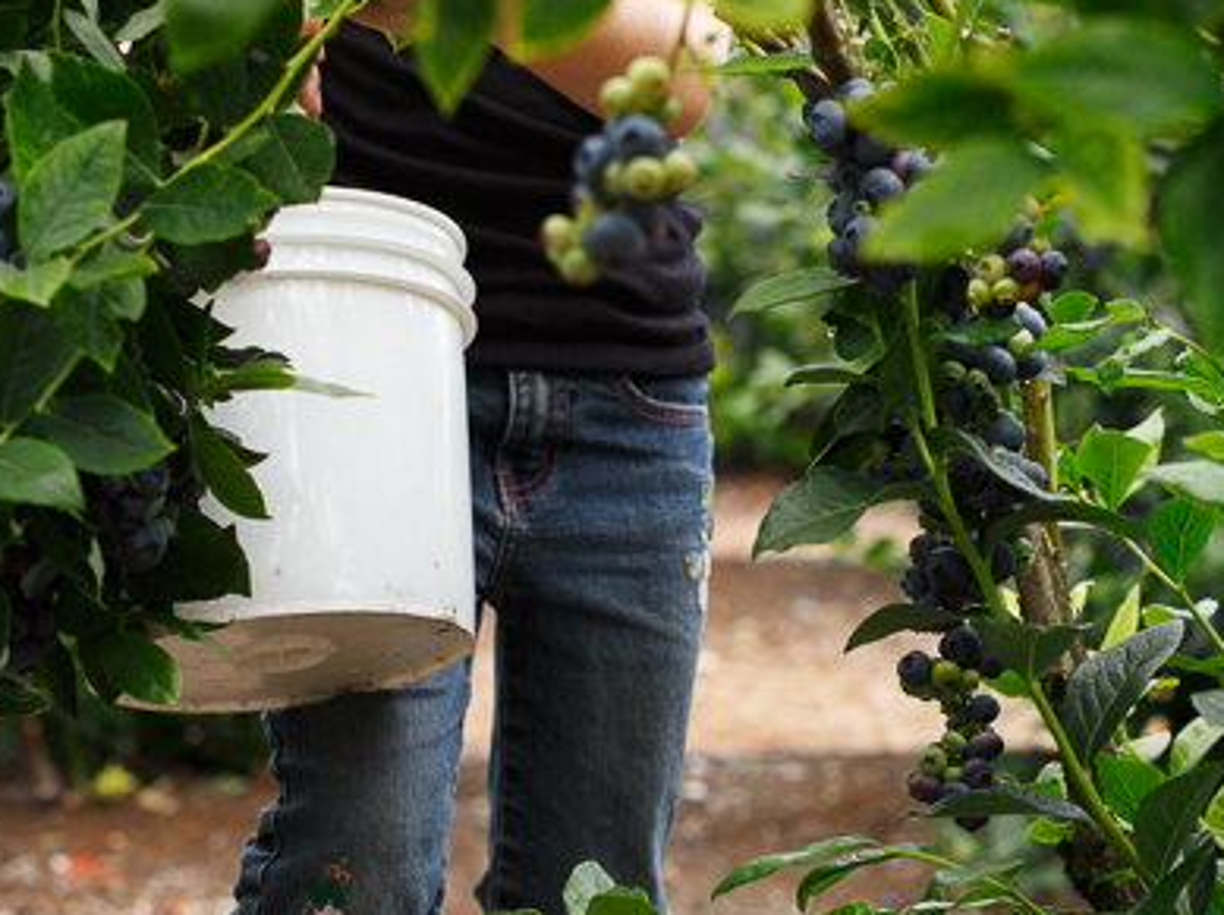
closer one? the white plastic bucket / the denim capri jeans
Reply in plain English.
The white plastic bucket sits closer.
closer one? the girl / the spot at pixel [945, 360]
Reply in plain English.
The spot at pixel [945, 360] sits closer.
closer one? the spot at pixel [1165, 70] / the spot at pixel [508, 366]
Reply in plain English.
The spot at pixel [1165, 70] sits closer.
Range to the spot at pixel [338, 784]? Reply in plain English.
The depth is 1.88 m.
For the log: distance between the white plastic bucket @ [347, 460] and the denim capri jeans @ [545, 768]? Reply in plain English.
roughly 0.44 m
